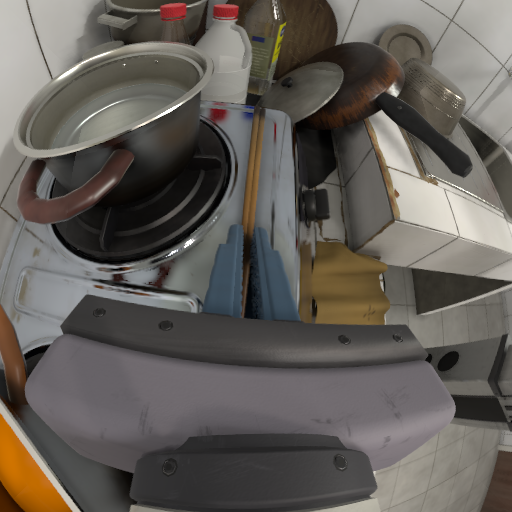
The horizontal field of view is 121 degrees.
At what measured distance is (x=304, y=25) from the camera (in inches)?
14.44

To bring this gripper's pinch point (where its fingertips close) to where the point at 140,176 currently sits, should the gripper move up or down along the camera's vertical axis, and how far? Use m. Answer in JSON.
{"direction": "up", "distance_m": 0.047}

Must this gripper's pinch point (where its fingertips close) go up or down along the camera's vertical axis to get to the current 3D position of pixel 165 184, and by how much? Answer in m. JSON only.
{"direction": "up", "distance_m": 0.048}

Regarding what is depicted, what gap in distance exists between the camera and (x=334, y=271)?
0.314m

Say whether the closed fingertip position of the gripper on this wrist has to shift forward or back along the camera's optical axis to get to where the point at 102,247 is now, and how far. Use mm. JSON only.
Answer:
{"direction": "back", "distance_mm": 23}

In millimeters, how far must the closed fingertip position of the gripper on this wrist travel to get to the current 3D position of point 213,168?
95

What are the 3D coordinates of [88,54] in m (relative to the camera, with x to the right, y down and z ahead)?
(-0.265, -0.319, 0.221)

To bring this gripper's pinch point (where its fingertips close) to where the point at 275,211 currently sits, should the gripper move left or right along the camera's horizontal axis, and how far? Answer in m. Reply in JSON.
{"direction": "right", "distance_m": 0.027}

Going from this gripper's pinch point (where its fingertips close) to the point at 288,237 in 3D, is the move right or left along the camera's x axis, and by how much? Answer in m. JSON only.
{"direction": "right", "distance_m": 0.039}

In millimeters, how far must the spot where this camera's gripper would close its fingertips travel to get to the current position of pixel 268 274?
83

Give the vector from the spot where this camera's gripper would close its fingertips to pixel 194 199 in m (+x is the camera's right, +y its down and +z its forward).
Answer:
(-0.053, -0.041, 0.023)

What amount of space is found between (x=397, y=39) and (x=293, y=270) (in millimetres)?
666

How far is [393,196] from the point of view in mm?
261

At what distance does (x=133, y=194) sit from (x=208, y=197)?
7.4 centimetres

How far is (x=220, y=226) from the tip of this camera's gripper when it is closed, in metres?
0.034

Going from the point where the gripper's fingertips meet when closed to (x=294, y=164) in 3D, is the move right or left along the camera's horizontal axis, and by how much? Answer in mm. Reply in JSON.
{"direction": "right", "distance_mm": 54}

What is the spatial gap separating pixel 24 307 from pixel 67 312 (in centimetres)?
6.1

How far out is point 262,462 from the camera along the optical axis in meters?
0.031

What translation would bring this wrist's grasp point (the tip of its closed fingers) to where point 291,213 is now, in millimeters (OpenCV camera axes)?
(44, -29, 34)

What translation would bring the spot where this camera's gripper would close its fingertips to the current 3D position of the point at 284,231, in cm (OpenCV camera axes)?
(3.5, -0.9, 2.3)
